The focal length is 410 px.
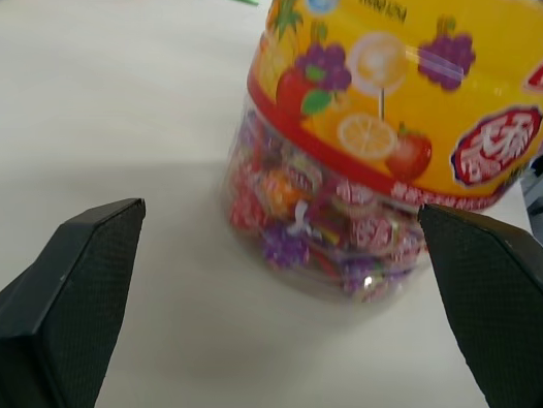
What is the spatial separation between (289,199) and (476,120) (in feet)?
0.282

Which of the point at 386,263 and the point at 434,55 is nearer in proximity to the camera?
the point at 434,55

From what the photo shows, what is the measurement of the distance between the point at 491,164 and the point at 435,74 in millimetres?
42

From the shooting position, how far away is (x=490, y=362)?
0.076 m

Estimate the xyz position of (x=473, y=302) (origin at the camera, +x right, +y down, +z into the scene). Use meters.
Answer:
(0.039, 0.019, 0.081)

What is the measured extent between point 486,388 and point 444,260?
28 mm

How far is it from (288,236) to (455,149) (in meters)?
0.089

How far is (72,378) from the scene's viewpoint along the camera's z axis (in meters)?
0.064

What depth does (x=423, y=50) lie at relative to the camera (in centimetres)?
12.4

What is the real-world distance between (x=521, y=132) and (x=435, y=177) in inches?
1.20

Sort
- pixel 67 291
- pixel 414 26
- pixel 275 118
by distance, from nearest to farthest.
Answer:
pixel 67 291 → pixel 414 26 → pixel 275 118

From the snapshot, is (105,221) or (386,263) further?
(386,263)

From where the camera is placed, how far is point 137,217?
99 millimetres

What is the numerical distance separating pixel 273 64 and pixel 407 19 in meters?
0.059

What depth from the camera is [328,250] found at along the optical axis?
19.7cm

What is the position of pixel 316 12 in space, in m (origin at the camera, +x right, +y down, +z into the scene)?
(0.015, -0.066, 0.137)

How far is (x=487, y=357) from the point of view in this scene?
3.01 inches

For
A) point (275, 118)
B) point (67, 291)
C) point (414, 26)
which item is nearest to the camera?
point (67, 291)

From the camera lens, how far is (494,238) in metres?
0.076

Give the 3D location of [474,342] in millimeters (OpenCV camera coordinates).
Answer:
(39, 27, 81)

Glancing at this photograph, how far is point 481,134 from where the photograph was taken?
0.444 ft

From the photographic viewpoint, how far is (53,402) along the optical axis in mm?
61

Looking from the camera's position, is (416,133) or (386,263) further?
(386,263)
